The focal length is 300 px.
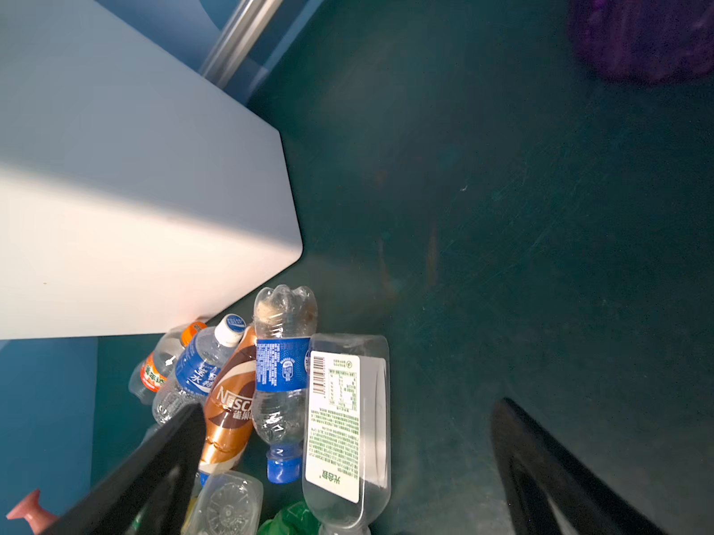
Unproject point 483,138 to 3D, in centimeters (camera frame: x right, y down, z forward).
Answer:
(10.1, -9.8, 24.6)

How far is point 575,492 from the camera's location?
0.219 feet

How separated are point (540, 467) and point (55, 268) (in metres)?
0.31

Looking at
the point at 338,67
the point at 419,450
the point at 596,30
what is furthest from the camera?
the point at 338,67

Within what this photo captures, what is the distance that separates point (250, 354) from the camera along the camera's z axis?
0.31 m

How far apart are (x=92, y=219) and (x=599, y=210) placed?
12.97 inches

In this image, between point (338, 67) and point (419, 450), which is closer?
point (419, 450)

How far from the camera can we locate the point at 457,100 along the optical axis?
0.26 meters

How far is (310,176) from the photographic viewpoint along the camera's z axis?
1.179 feet

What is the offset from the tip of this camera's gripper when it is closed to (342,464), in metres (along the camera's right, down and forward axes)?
(-0.005, 0.091, 0.134)

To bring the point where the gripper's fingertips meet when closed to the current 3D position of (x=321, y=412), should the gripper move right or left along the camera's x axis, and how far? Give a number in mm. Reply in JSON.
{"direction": "left", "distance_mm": 22}

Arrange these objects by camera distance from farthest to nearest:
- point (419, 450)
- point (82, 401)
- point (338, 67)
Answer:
1. point (82, 401)
2. point (338, 67)
3. point (419, 450)

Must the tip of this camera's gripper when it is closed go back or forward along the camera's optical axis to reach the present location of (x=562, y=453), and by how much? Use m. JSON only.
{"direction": "back", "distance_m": 0.022}

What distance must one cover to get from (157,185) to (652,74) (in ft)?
1.06

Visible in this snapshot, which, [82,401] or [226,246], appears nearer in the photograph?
[226,246]

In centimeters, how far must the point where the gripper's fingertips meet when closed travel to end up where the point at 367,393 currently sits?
14.5

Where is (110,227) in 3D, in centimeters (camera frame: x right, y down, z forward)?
(-17.5, -2.7, 20.2)

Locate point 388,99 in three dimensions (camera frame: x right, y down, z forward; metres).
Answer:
(0.032, -0.164, 0.307)

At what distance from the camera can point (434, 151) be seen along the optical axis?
270mm

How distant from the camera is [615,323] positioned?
187 mm

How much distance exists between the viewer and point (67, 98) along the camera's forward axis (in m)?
0.18

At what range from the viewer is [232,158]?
0.971 ft

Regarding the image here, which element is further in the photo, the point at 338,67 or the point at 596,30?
the point at 338,67

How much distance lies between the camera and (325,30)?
15.22 inches

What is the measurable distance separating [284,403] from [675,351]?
0.26 m

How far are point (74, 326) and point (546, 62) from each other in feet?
1.64

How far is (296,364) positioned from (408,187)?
0.594 feet
